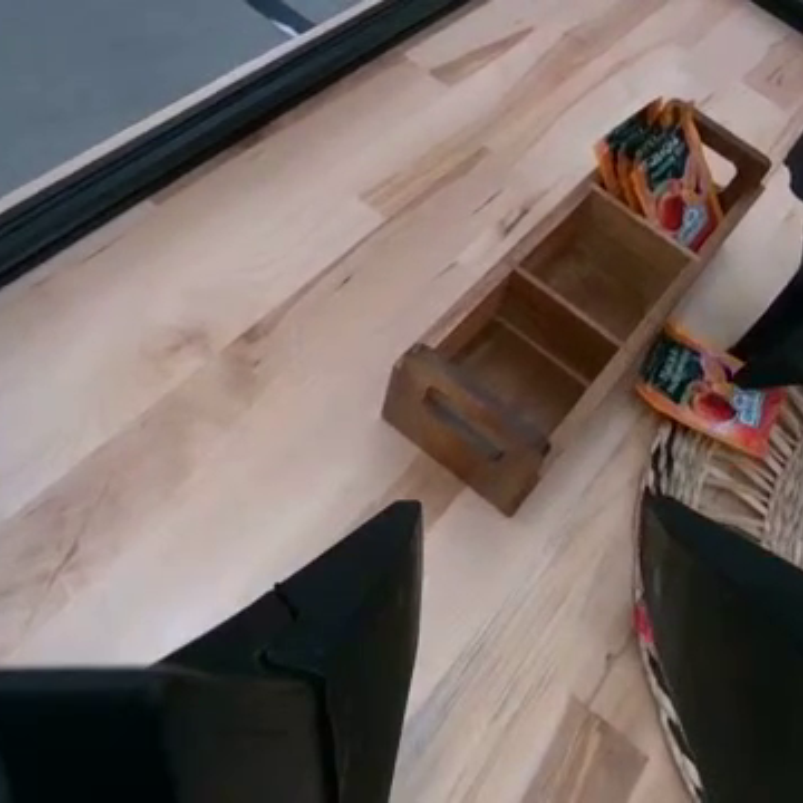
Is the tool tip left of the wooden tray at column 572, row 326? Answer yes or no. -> Yes
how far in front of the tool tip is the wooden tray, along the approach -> 9.6 in
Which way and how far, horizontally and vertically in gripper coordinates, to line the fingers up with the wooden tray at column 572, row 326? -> Right 1.5 in; down 1.0 in
